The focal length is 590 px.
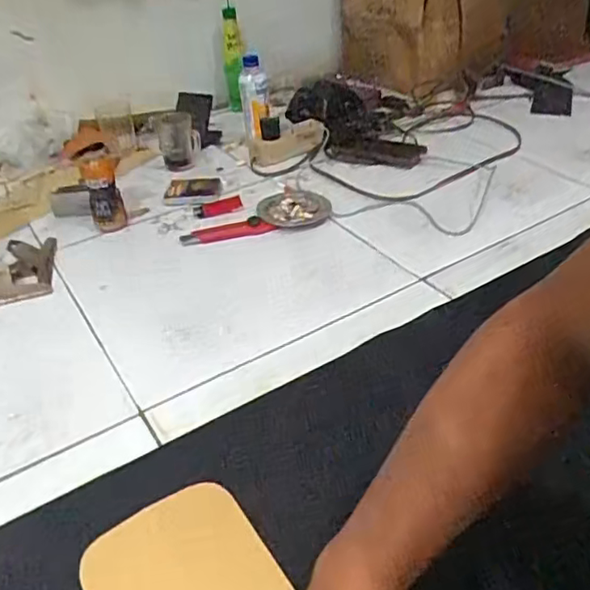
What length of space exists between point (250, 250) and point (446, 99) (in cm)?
64.7

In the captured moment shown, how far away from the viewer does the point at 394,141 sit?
1134 mm

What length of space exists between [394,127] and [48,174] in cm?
71.7

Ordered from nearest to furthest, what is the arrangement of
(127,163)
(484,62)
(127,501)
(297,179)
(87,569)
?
(87,569) < (127,501) < (297,179) < (127,163) < (484,62)

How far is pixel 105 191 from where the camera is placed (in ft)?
2.97

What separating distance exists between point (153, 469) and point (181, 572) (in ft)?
0.40

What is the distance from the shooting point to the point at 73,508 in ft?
1.79

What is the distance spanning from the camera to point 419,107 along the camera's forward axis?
1241mm

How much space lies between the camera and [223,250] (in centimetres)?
88.0

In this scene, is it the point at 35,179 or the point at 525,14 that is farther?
the point at 525,14

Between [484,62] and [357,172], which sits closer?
[357,172]

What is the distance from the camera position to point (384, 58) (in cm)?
141.0

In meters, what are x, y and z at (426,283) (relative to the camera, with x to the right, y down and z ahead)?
(0.174, -0.016, 0.782)

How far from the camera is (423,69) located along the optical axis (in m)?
1.25

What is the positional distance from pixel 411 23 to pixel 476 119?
235mm

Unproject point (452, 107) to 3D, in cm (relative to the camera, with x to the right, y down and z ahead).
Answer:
(33.1, -39.4, 124.4)

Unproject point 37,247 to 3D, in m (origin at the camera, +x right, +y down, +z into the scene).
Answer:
(-0.395, -0.073, 0.906)

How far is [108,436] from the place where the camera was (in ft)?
1.98

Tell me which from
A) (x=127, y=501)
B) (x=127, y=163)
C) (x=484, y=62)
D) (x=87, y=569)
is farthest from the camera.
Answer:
(x=484, y=62)

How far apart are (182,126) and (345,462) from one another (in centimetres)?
73.4

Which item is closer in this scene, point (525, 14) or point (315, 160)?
point (315, 160)

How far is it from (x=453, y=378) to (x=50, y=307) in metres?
0.63

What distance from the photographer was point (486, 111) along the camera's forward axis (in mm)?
1252
